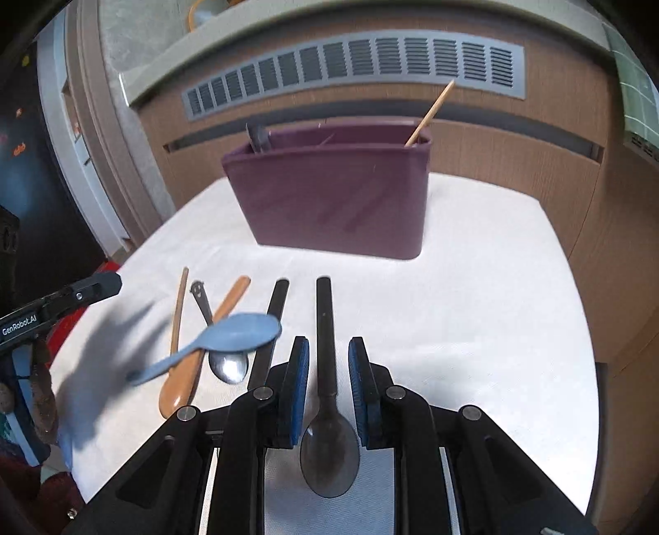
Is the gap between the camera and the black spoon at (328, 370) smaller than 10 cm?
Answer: no
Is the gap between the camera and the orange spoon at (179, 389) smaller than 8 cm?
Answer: no
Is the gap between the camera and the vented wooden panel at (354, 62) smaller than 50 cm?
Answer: yes
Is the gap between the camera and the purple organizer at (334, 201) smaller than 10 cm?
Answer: no
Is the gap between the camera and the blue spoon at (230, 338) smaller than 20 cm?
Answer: yes
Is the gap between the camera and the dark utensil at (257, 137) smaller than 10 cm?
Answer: no
